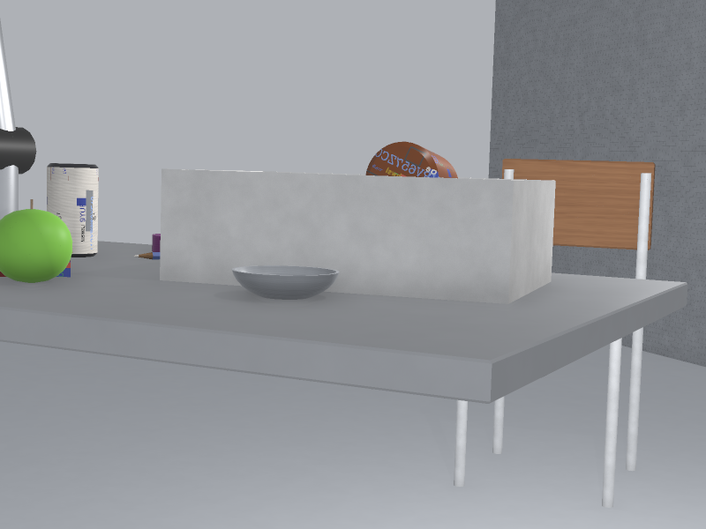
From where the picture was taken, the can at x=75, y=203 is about 1.45 metres away.
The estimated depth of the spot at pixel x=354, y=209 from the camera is 1.13 metres.
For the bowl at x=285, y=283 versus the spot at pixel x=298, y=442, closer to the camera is the bowl at x=285, y=283.
